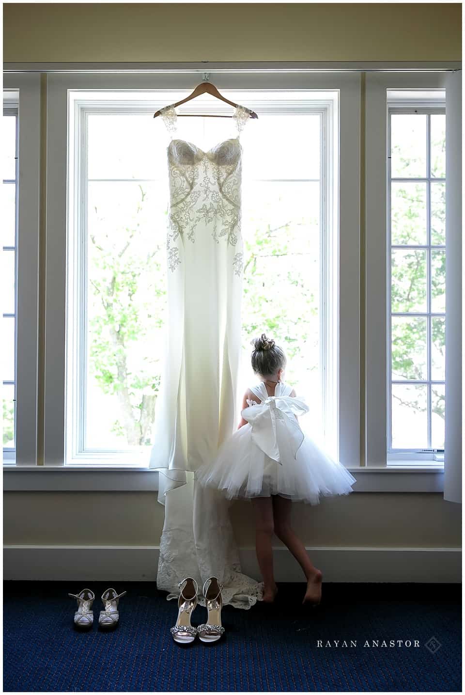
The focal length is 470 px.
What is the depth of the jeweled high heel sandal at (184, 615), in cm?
189.9
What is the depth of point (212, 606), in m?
1.899
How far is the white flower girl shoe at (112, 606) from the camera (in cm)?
196.6
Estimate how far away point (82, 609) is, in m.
1.971
